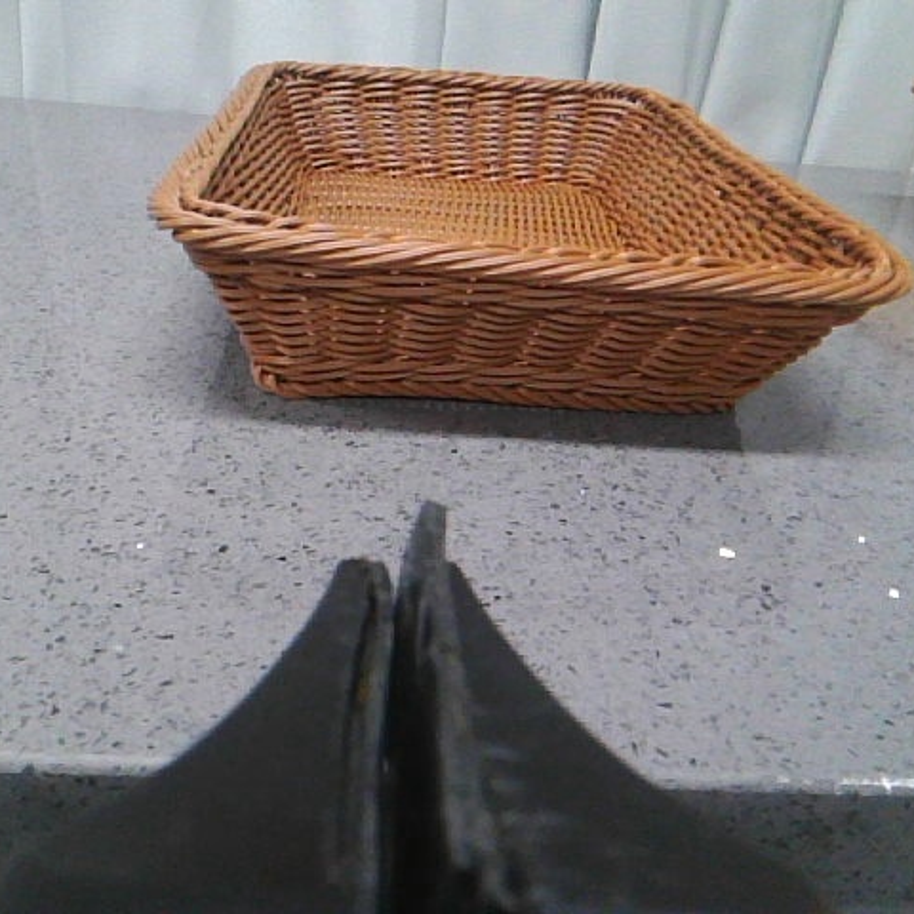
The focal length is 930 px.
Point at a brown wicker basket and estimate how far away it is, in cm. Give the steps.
Position in the image: (419, 238)
Edge pixels: (161, 223), (897, 255)
Span in the image = √((897 - 161)² + (255 - 223)²) = 737 px
Actual span ≈ 22.9 cm
Depth = focal length · actual span / span in the image = 930 · 22.9 / 737 = 28.9 cm
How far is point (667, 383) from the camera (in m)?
0.315
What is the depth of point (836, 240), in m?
0.325
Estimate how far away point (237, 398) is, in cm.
31.6
